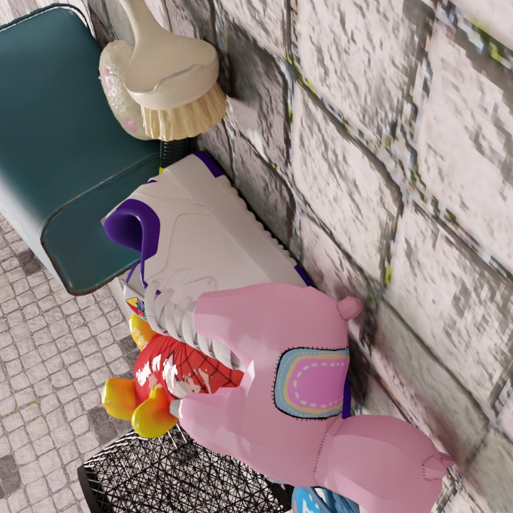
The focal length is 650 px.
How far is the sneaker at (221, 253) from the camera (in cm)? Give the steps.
Opposite edges: (113, 208), (242, 368)
True span across the line of sight ~ 14.9 cm
Span in the image = sqrt((242 - 113)**2 + (368 - 208)**2) = 206 px
Depth = focal length * true span / span in the image = 650 * 14.9 / 206 = 47.0 cm
